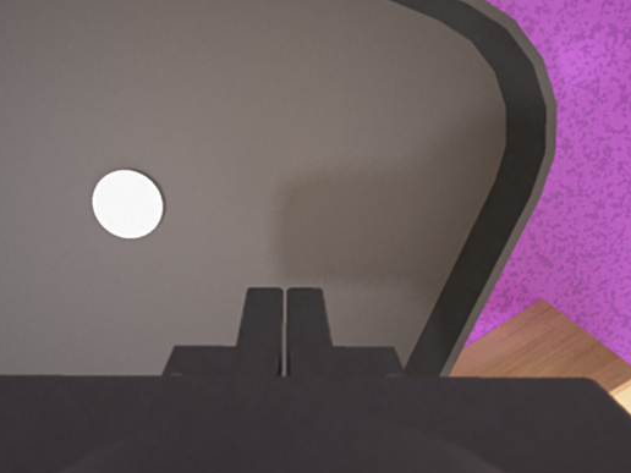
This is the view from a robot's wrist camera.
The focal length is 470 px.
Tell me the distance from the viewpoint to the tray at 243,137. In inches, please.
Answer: Looks like 5.7 in.
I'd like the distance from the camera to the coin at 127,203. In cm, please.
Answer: I'd say 14.6 cm.
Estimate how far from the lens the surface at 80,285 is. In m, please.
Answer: Roughly 0.155 m.
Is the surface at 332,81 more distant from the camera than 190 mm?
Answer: no
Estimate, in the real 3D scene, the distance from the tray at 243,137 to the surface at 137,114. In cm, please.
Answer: About 3.3 cm.
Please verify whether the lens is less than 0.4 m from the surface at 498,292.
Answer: yes
